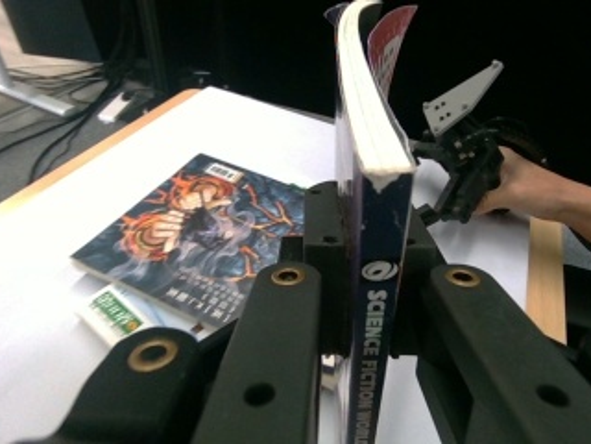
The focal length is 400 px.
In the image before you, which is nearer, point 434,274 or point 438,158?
point 434,274

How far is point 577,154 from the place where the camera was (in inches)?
44.42

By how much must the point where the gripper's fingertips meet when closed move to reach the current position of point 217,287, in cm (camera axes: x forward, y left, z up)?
(22.6, 8.3, -4.8)

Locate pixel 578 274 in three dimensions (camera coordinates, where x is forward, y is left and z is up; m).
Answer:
(0.448, -0.336, -0.063)

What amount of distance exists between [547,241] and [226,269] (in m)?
0.388

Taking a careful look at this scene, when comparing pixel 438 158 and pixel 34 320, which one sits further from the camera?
pixel 438 158

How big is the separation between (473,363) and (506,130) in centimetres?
38.9

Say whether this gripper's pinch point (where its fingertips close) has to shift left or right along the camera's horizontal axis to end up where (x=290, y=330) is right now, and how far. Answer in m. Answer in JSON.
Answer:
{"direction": "left", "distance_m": 0.020}

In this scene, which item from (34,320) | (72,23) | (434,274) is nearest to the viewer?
(434,274)

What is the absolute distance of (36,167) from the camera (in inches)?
58.95

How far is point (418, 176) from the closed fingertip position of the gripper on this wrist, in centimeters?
42.9

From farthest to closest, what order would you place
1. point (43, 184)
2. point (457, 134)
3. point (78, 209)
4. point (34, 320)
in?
1. point (43, 184)
2. point (78, 209)
3. point (457, 134)
4. point (34, 320)

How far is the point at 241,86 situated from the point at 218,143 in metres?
1.269

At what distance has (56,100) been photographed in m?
1.764

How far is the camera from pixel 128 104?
6.012 ft

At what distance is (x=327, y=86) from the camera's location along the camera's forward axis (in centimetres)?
147.0

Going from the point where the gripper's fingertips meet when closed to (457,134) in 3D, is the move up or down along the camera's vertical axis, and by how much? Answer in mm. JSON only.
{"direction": "up", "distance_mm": 92}

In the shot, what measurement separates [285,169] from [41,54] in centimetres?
192.8

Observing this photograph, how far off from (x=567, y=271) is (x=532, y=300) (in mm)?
92

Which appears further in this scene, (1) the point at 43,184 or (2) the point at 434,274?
(1) the point at 43,184

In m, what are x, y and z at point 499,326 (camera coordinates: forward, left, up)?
(0.060, -0.032, -0.016)

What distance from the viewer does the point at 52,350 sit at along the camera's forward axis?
0.319 m

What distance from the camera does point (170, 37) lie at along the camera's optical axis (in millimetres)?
1586

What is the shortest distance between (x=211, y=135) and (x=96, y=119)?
1.440m

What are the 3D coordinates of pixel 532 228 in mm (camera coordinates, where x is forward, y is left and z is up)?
(483, -300, -8)

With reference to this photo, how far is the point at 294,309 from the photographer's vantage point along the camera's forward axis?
67 mm

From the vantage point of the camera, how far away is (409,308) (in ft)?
0.279
